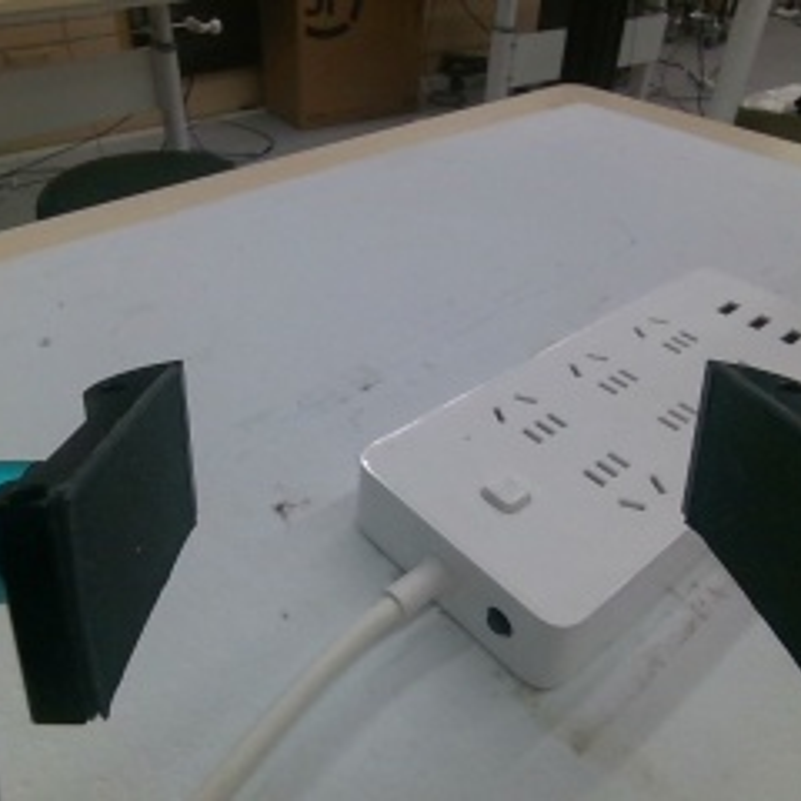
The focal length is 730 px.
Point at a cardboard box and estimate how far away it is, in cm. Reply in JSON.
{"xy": [338, 41], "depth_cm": 247.6}
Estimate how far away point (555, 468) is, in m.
0.228
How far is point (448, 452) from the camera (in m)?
0.232
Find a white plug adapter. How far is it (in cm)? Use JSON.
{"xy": [525, 485], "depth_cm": 21.9}
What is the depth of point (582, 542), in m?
0.205
